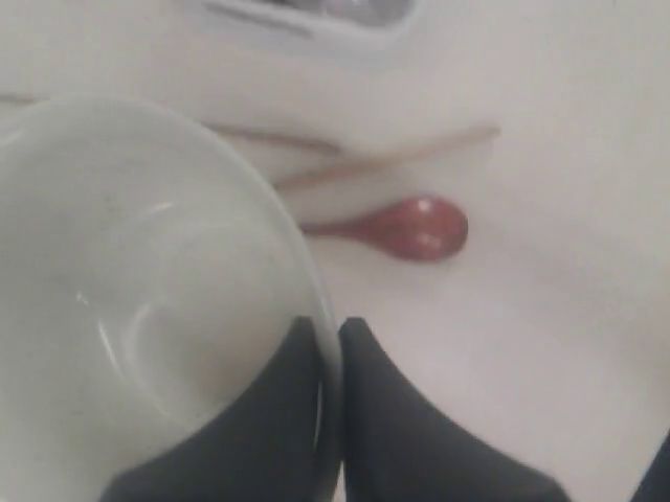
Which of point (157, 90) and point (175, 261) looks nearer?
point (175, 261)

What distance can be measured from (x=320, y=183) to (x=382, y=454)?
24.1cm

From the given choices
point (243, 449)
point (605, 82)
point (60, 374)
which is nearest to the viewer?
point (243, 449)

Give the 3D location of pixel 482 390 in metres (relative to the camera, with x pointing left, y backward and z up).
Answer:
(-0.084, -0.293, -0.092)

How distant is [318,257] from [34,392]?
0.175 meters

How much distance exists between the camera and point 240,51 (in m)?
0.303

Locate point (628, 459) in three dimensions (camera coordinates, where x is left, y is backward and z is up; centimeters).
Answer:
(-16.3, -28.7, -12.8)

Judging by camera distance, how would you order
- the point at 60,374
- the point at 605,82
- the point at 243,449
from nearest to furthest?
the point at 243,449
the point at 60,374
the point at 605,82

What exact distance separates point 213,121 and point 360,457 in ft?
0.882

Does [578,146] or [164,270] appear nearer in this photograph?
[164,270]

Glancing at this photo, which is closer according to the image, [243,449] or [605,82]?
[243,449]

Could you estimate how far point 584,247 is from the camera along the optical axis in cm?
28.8

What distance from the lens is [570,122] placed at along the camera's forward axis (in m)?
0.287

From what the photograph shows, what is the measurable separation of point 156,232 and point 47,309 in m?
0.037

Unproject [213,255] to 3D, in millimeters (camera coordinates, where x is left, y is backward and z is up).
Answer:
(36, -156, -9)

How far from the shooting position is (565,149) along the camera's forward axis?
0.944ft

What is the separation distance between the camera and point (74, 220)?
0.148 m

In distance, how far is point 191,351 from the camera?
0.158 meters

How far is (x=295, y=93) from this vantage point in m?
0.300

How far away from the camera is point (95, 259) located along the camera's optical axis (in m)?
0.154

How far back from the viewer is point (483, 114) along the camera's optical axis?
0.291 metres

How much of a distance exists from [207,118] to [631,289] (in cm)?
25.8
